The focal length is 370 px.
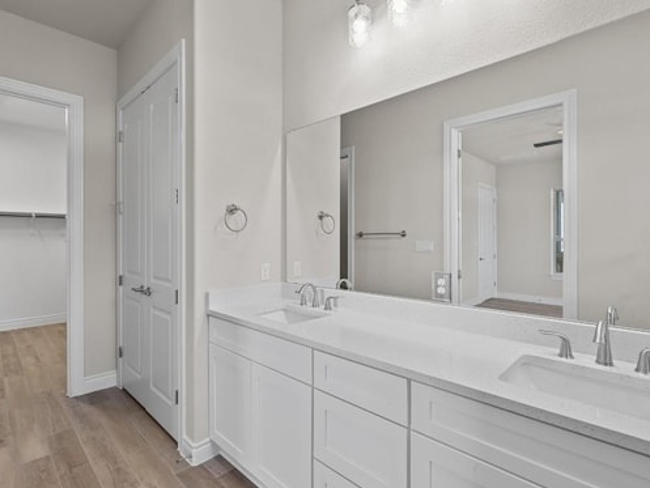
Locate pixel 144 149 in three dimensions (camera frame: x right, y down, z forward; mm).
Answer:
(-1271, -667, 2613)

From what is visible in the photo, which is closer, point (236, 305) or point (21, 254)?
point (236, 305)

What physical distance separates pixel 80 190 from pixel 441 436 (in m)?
3.06

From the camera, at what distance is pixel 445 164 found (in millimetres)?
1683

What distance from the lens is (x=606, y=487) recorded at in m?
0.79

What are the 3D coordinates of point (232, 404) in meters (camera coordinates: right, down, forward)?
(-0.47, 0.82, 1.90)

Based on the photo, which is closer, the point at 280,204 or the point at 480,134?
the point at 480,134

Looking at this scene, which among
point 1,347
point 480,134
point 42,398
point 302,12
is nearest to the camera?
point 480,134

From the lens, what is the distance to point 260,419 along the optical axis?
1718 millimetres

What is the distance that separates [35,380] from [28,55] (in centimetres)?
259

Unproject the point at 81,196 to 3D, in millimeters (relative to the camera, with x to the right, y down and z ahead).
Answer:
(-1897, -370, 2913)

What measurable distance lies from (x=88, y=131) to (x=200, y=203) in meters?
1.66

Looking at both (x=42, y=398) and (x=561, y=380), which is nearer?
(x=561, y=380)

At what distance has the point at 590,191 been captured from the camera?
48.9 inches

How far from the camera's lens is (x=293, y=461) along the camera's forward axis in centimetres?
154

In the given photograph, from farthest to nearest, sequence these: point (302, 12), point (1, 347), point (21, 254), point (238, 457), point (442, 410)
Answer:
point (21, 254) > point (1, 347) > point (302, 12) > point (238, 457) > point (442, 410)

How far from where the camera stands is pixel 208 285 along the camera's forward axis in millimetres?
2074

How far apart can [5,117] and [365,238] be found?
16.8 feet

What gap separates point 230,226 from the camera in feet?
7.07

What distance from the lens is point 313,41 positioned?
2.20 meters

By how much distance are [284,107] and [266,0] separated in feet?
2.20

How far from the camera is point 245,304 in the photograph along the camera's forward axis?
2.18m

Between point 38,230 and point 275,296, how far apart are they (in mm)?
4453
